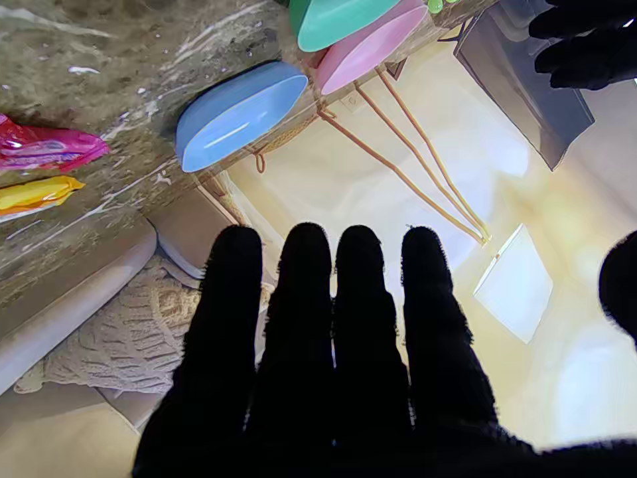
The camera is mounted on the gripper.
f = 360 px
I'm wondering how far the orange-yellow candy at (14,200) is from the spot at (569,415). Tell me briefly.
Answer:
Estimated: 986 mm.
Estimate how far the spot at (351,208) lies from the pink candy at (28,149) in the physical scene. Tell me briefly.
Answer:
Approximately 549 mm.
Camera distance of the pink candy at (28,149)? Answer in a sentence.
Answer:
The pink candy at (28,149) sits about 199 mm away.
